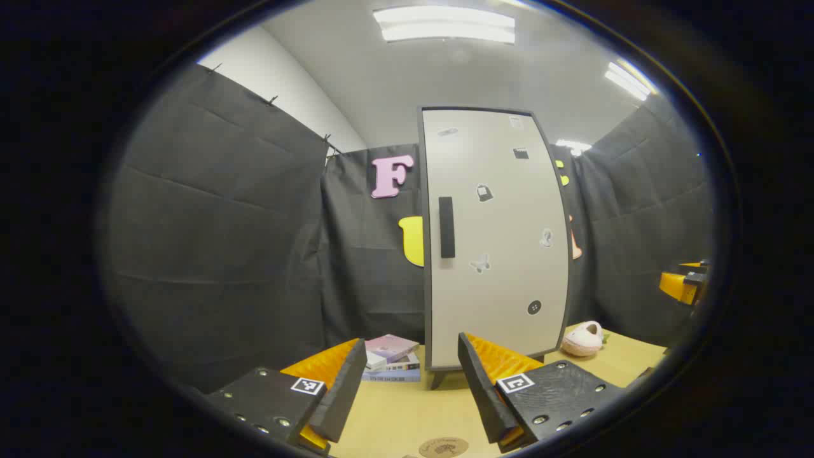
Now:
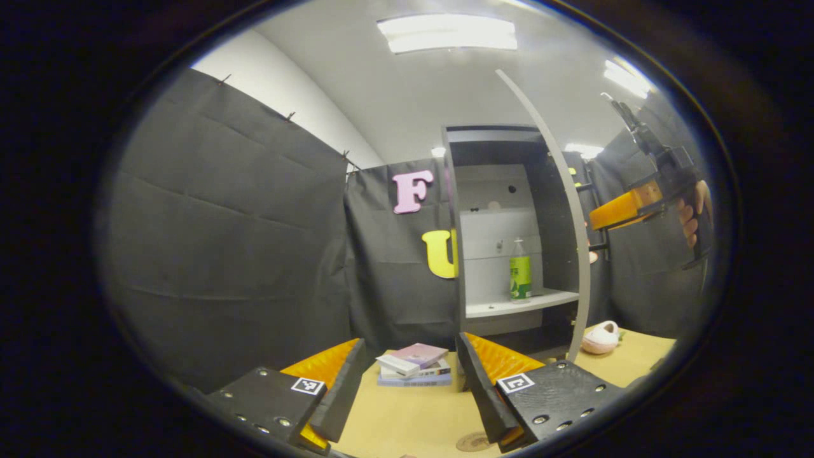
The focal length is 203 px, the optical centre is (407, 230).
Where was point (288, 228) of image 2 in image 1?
[261, 211]
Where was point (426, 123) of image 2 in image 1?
[412, 107]
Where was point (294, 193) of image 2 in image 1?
[270, 175]
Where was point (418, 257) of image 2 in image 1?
[394, 244]
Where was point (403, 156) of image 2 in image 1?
[385, 140]
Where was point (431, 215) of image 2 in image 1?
[409, 200]
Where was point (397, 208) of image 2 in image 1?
[374, 193]
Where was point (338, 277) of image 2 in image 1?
[311, 262]
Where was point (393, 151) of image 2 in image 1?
[376, 135]
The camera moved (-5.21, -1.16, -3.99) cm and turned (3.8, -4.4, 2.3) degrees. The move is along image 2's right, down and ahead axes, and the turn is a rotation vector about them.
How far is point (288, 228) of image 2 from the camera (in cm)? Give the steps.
In image 1: (261, 211)
Lens distortion: too large to triangulate
Estimated depth: about 93.6 cm
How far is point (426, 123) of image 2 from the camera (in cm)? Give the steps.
In image 1: (412, 107)
Lens distortion: too large to triangulate
Estimated depth: about 281.5 cm
